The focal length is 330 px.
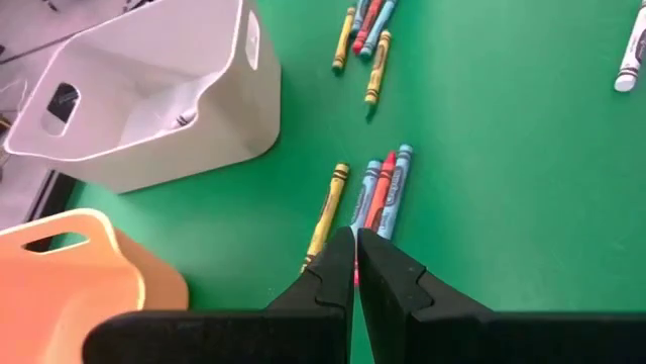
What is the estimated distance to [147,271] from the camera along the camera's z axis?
17.8cm

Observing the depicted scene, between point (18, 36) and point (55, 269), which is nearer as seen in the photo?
point (55, 269)

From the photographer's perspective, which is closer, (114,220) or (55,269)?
(55,269)

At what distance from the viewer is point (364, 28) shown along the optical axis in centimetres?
28.8

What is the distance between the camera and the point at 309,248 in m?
0.204

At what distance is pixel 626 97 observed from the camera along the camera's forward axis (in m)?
0.191

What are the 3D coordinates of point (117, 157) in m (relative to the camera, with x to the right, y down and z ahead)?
(-0.155, -0.021, 0.241)

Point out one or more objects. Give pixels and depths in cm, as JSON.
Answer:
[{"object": "whitish crayon", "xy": [629, 61], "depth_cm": 19.5}]

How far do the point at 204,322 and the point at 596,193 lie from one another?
208mm

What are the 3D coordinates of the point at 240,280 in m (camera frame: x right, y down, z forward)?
(-0.056, 0.063, 0.215)

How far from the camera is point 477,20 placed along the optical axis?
0.258m

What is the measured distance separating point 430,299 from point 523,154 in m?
0.170

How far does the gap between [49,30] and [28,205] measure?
3.922 m

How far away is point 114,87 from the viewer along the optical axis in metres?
0.330

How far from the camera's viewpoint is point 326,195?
22.5 cm

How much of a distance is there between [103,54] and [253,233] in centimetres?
24.2

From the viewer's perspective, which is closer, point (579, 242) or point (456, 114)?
point (579, 242)

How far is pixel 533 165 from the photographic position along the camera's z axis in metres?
0.189
